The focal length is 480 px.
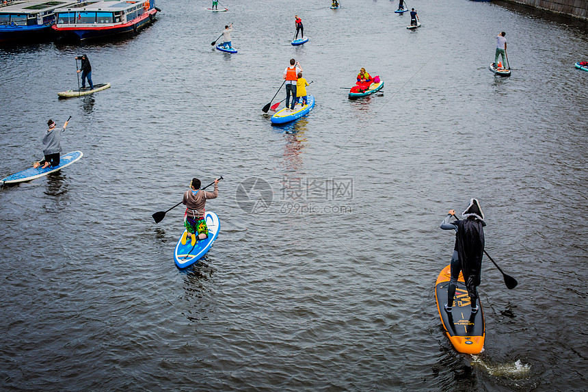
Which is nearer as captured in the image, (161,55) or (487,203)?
(487,203)

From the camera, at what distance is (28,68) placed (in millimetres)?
36938

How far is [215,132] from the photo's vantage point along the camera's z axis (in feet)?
82.2

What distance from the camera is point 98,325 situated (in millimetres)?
11891

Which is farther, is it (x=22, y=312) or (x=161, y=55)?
(x=161, y=55)

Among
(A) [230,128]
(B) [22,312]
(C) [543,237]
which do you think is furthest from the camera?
(A) [230,128]

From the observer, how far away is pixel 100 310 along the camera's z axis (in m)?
12.4

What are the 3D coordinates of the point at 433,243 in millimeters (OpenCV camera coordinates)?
(4419, 1498, 15305)

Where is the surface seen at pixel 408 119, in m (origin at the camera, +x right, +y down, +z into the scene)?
(6.33, -4.23, 26.64)

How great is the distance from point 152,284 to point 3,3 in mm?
51928

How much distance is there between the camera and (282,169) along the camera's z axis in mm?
20781

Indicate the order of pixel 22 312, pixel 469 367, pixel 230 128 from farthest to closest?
pixel 230 128
pixel 22 312
pixel 469 367

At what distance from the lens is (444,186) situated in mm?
19031

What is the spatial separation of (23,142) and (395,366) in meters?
20.8

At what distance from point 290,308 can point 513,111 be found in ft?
67.7

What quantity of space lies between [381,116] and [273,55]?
18.2m

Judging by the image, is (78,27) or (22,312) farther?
(78,27)

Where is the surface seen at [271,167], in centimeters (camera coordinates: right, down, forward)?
(-100, -125, 2094)

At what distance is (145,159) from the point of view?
21.8 meters

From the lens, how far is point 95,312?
40.3ft

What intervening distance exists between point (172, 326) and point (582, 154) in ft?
63.2

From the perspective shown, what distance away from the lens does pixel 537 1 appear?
57.3 meters

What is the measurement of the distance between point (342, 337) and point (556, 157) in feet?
50.1
